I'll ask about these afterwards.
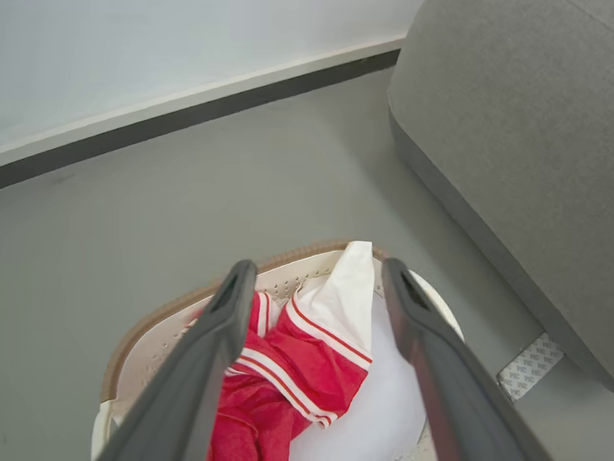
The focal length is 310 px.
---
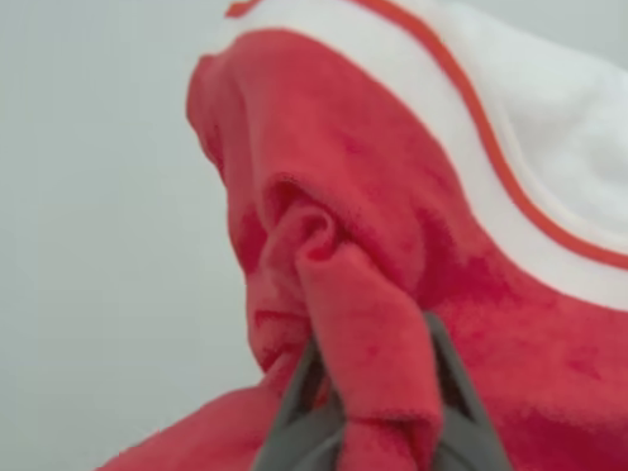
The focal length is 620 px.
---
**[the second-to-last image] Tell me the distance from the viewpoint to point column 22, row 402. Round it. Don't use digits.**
thirty-five centimetres

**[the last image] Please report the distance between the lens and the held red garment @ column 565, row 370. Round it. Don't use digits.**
eleven centimetres

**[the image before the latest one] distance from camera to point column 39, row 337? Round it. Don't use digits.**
thirty-nine centimetres

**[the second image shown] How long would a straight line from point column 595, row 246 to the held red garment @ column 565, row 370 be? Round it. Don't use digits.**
three centimetres

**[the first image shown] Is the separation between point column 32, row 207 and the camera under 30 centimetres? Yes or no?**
no

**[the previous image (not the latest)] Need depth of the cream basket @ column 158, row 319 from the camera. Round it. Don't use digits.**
twenty-eight centimetres

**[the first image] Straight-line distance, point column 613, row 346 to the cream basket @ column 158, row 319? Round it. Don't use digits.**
forty-seven centimetres

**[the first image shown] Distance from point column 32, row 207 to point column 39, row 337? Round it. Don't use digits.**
twenty-one centimetres

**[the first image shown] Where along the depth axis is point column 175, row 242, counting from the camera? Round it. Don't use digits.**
forty-eight centimetres

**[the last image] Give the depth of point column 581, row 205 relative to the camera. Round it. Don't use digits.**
thirteen centimetres

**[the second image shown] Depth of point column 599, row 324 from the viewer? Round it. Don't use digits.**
twelve centimetres

